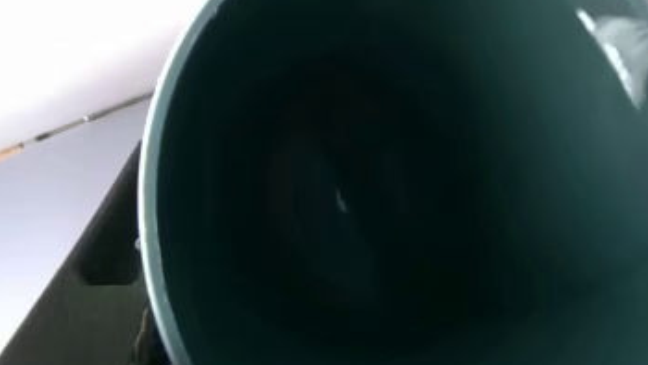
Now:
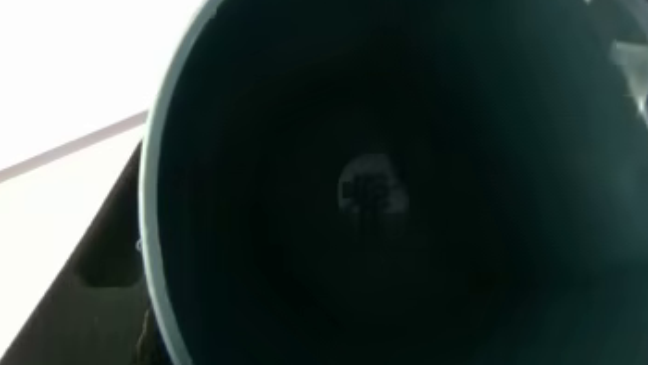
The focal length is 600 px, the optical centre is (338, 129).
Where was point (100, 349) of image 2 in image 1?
on the gripper
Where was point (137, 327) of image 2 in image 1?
on the gripper
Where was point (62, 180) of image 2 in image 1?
out of view
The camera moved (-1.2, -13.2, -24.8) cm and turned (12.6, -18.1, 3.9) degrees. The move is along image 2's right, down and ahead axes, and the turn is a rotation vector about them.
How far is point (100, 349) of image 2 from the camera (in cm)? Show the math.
In image 1: it moves with the camera, so can't triangulate
Depth ≈ 7.3 cm
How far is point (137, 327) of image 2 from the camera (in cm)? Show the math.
In image 1: it moves with the camera, so can't triangulate
Depth ≈ 7.5 cm
